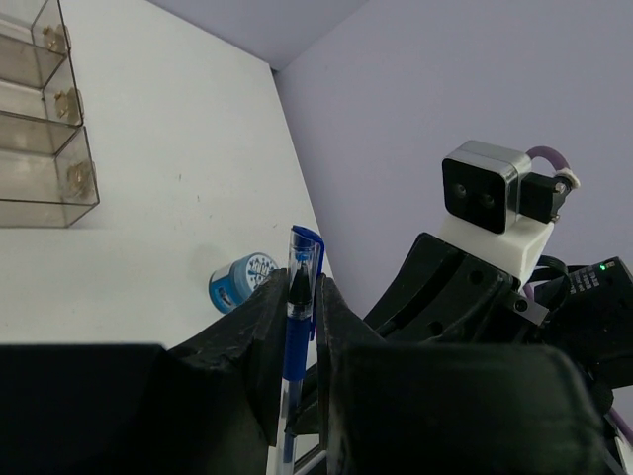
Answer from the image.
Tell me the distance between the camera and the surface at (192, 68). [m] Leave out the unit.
0.616
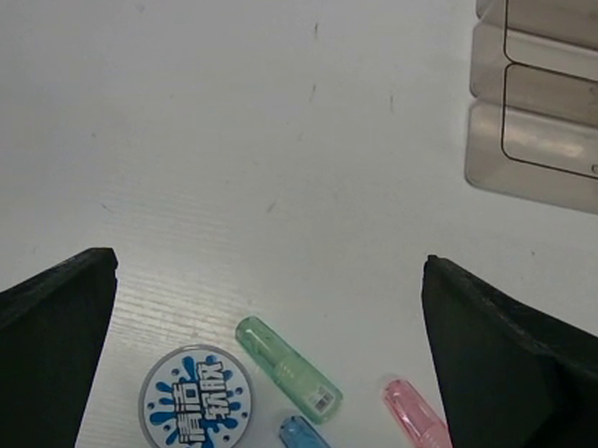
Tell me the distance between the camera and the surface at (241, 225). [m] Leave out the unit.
0.412
